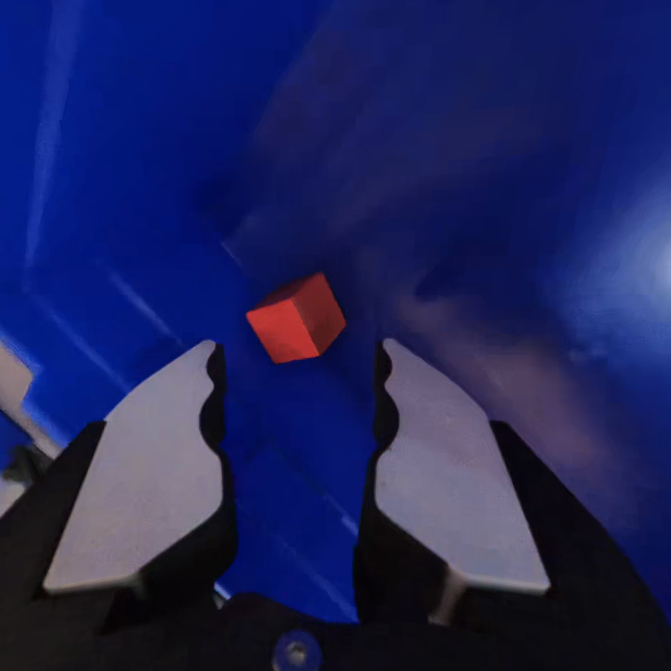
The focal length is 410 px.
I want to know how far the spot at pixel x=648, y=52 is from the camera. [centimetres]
10.4 centimetres.
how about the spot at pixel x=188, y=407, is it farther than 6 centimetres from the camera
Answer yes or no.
Yes.
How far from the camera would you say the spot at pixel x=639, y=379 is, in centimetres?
13.9 centimetres.
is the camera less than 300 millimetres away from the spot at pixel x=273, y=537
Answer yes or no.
Yes.
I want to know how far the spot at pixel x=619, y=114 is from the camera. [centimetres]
11.1 centimetres.
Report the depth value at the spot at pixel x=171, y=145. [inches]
5.0 inches.
